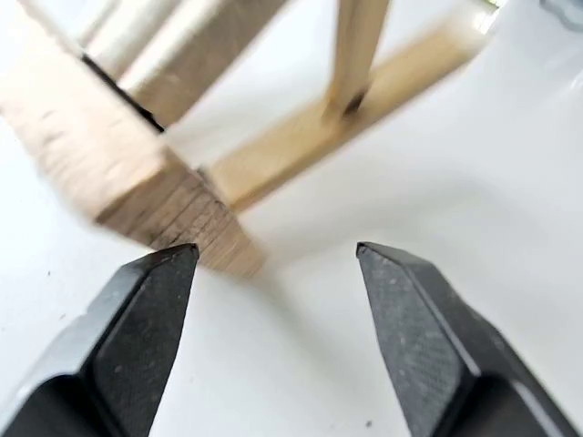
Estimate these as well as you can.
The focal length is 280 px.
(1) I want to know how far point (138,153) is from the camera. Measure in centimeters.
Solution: I'd estimate 7.2 centimeters.
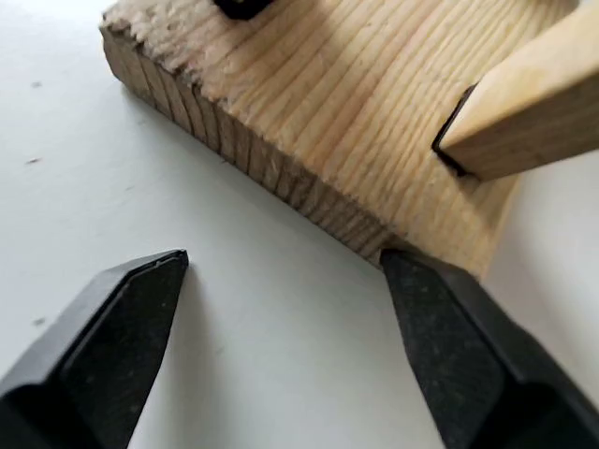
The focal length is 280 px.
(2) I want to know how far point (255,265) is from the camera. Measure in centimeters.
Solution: I'd estimate 10.3 centimeters.
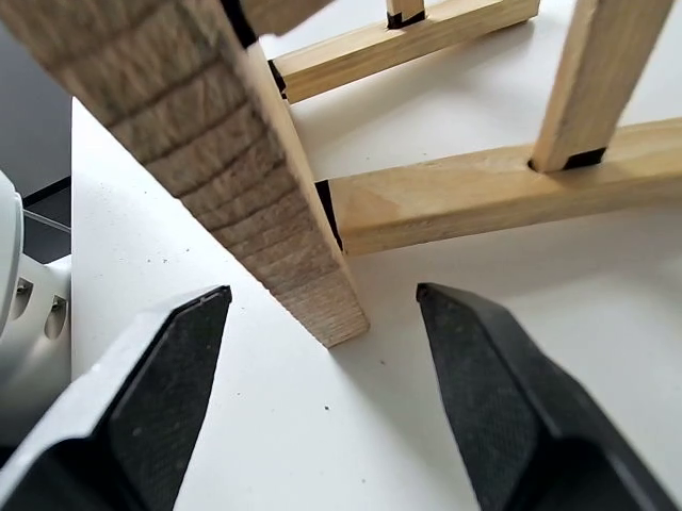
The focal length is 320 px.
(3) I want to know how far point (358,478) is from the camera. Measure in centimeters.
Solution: I'd estimate 10.8 centimeters.
